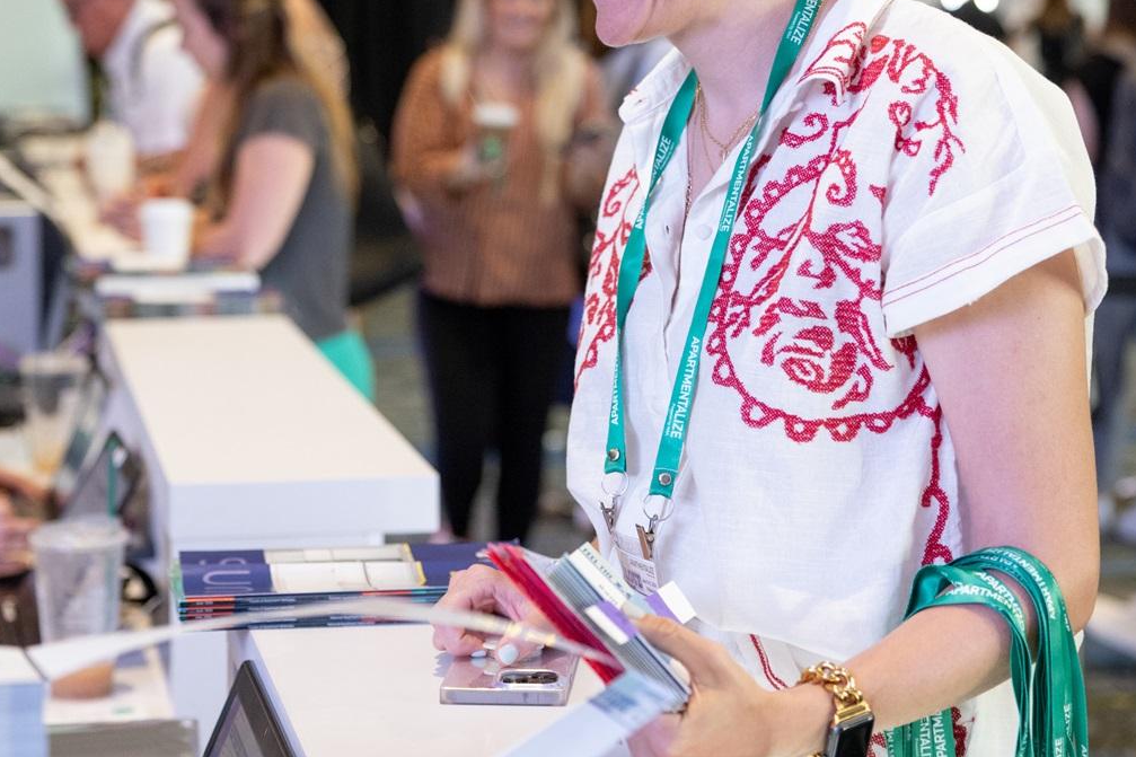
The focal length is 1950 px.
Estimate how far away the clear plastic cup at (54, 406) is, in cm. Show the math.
Edge pixels: (69, 351), (39, 474)
True span ≈ 17.3 cm
Span in the image = sqrt((69 - 39)^2 + (474 - 351)^2) = 127 px
Distance from the camera = focal length * true span / span in the image = 1950 * 17.3 / 127 = 265.6 cm
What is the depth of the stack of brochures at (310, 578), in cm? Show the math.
Edge pixels: (173, 573), (483, 561)
True span ≈ 22.2 cm
Span in the image = sqrt((483 - 173)^2 + (573 - 561)^2) = 310 px
Distance from the camera = focal length * true span / span in the image = 1950 * 22.2 / 310 = 139.6 cm
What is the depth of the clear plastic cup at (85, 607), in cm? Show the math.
Edge pixels: (82, 516), (81, 699)
True span ≈ 16.3 cm
Span in the image = sqrt((82 - 81)^2 + (699 - 516)^2) = 183 px
Distance from the camera = focal length * true span / span in the image = 1950 * 16.3 / 183 = 173.7 cm
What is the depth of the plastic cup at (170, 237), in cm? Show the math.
Edge pixels: (166, 197), (166, 268)
True span ≈ 11.8 cm
Span in the image = 268 - 197 = 71 px
Distance from the camera = focal length * true span / span in the image = 1950 * 11.8 / 71 = 324.1 cm
